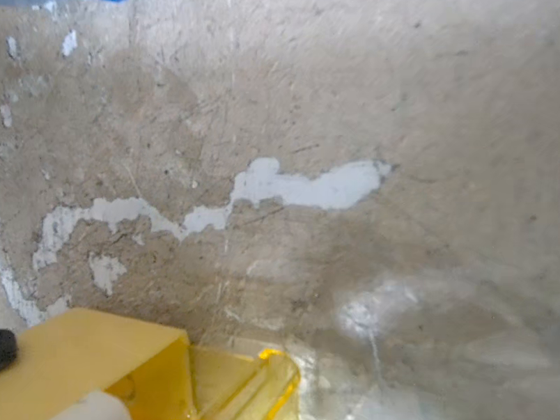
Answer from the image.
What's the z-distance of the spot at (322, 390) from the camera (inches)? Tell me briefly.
The estimated depth of the spot at (322, 390) from the camera is 4.9 inches.
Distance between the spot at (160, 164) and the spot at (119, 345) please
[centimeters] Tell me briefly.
Between the spot at (160, 164) and the spot at (119, 345), the distance is 4.9 centimeters.
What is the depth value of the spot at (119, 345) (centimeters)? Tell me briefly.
From where the picture was taken, the spot at (119, 345) is about 12.7 centimeters away.
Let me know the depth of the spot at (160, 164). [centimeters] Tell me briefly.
The spot at (160, 164) sits 13.5 centimeters from the camera.
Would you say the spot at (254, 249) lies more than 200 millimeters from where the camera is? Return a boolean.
False
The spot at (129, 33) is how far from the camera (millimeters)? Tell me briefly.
The spot at (129, 33) sits 132 millimeters from the camera.
